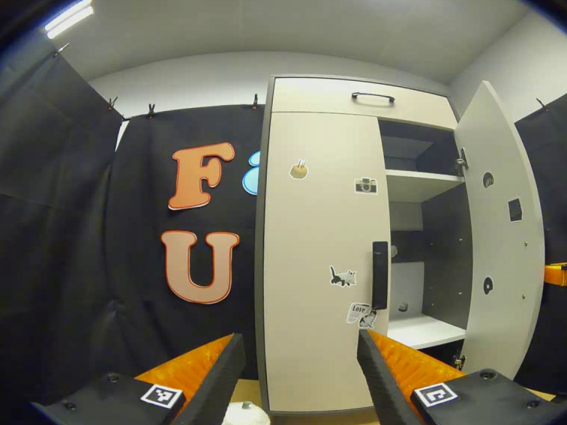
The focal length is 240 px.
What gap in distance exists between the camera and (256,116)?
1.06 m

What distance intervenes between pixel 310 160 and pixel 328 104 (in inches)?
7.68

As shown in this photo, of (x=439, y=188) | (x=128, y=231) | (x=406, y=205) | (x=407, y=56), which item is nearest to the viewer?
(x=439, y=188)

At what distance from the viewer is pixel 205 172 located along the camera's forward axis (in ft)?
3.20

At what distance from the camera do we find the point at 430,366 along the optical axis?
0.08m

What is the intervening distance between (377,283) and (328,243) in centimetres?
13.0

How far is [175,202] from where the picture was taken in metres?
0.94

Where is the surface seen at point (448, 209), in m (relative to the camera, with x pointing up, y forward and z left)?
(0.017, 0.573, -0.474)

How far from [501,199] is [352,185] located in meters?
0.34

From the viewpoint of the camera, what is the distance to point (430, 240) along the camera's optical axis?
2.206ft

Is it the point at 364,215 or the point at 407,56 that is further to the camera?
the point at 407,56

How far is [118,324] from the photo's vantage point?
73.0 centimetres

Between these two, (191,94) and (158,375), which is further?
(191,94)

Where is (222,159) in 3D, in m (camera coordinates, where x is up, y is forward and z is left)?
(0.263, 0.993, 0.265)

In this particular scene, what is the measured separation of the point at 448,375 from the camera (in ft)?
0.21

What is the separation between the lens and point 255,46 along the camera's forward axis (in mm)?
1793

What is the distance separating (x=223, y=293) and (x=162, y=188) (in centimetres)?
56.7

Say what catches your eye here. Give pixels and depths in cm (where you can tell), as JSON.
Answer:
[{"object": "shoe cabinet", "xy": [344, 98], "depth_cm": 54.5}, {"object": "small white bowl", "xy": [245, 423]}]
